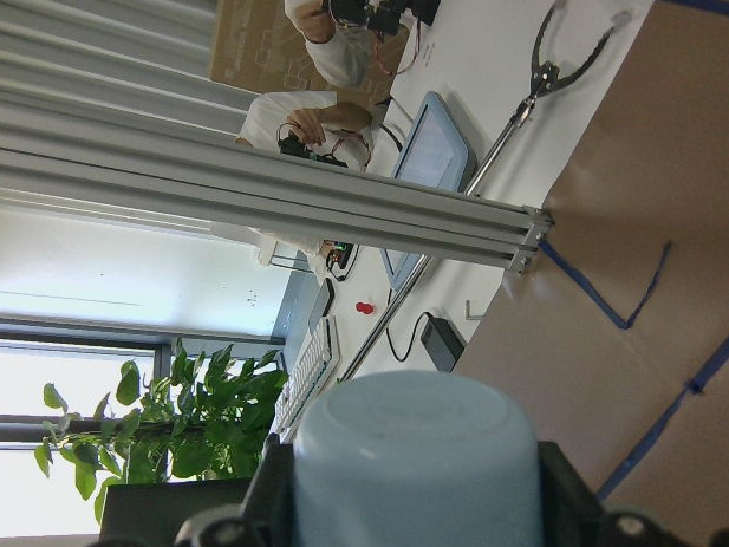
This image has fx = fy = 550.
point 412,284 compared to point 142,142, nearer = point 142,142
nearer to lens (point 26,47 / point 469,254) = point 469,254
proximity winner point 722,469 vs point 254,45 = point 722,469
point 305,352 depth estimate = 54.8 in
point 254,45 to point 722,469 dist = 107.0 in
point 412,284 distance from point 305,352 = 23.8 in
